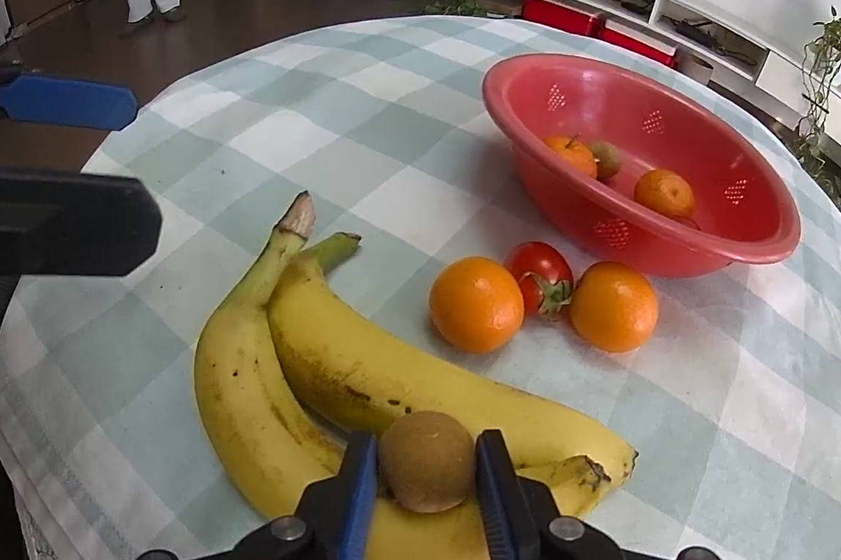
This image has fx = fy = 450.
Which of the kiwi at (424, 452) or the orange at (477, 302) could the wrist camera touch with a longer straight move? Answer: The orange
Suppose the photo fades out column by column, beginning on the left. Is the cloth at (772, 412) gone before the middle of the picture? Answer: No
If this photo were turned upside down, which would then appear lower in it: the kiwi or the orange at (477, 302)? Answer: The orange
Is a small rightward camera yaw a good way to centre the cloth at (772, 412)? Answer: Yes
